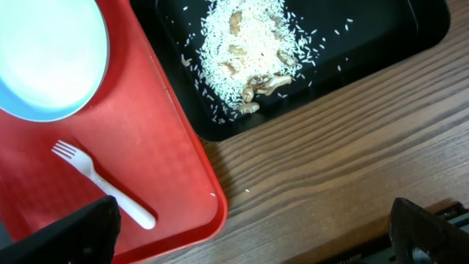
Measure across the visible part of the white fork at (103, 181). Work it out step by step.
Real span ≈ 16.3 cm
Edge pixels: (57, 142), (154, 224)
Span in the image = √((154 − 57)² + (224 − 142)²) = 127 px
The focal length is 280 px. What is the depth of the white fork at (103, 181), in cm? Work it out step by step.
Distance = focal length × real span ÷ span in the image = 280 × 16.3 ÷ 127 = 35.9 cm
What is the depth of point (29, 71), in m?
0.340
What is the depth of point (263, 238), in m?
0.354
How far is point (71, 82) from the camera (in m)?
0.337
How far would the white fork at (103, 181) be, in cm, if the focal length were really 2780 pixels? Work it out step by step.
Distance = focal length × real span ÷ span in the image = 2780 × 16.3 ÷ 127 = 356.8 cm
